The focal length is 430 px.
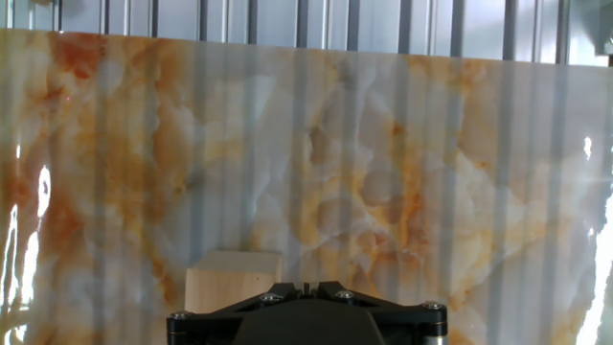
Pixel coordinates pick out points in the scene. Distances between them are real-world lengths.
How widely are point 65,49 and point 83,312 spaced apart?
0.714ft

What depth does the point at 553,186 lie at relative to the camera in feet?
1.118

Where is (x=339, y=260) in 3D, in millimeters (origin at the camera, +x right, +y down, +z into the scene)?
(24, 66, 351)

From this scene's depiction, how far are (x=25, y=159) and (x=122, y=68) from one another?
111 mm

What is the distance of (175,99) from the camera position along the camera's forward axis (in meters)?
0.351

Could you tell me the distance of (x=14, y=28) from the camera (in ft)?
1.167

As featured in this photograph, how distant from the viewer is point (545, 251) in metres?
0.343

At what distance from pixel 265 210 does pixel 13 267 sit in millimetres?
219

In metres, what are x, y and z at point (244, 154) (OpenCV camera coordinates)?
(-0.053, -0.019, 0.351)

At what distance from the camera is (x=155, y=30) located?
1.152ft

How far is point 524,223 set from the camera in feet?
1.126

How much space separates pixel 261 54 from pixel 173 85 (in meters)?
0.075

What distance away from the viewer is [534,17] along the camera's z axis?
1.108 ft

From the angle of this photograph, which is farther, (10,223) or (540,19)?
(10,223)

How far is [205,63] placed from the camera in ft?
1.145

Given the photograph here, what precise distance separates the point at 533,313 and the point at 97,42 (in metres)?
0.412

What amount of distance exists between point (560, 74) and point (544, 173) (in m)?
0.078

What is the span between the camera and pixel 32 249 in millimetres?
362

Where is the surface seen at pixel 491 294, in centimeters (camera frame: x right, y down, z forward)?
(14.5, 9.3, 34.7)
